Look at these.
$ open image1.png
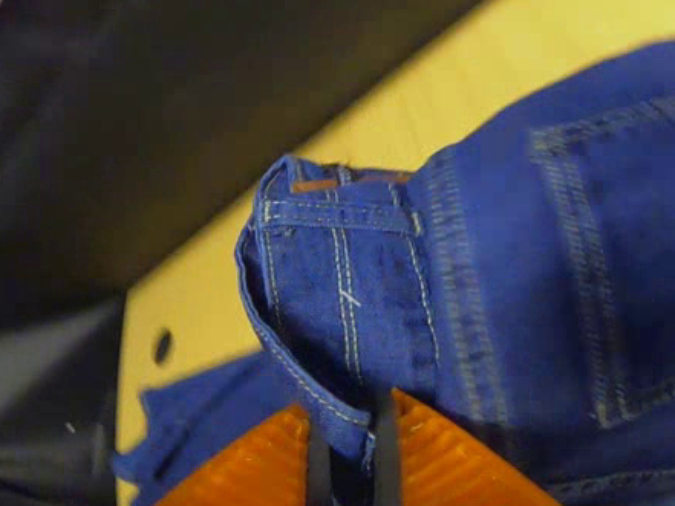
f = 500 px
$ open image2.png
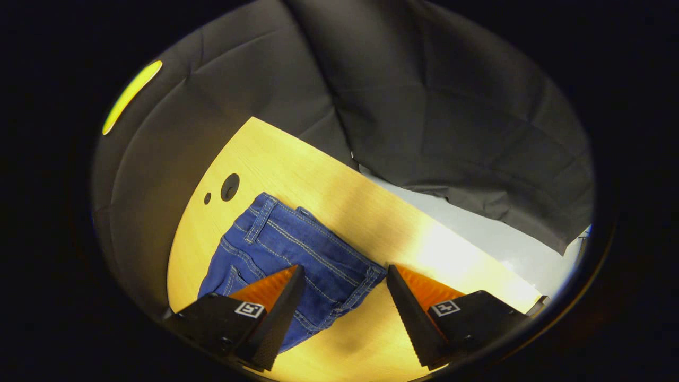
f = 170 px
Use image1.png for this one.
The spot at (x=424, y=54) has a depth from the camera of 400 millimetres.
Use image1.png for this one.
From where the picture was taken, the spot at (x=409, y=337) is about 141 millimetres away.
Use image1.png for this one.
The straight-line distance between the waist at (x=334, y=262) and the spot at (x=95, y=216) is 443 millimetres.
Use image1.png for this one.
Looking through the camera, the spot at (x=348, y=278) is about 155 millimetres away.
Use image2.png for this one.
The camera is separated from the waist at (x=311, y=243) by 139 millimetres.
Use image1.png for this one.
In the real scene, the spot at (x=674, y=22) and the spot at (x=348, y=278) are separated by 284 millimetres, point to point.
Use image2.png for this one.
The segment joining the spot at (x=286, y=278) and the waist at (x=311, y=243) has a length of 41 millimetres.
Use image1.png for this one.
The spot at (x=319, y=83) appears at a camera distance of 402 millimetres.
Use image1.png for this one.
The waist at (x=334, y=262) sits 157 millimetres from the camera.
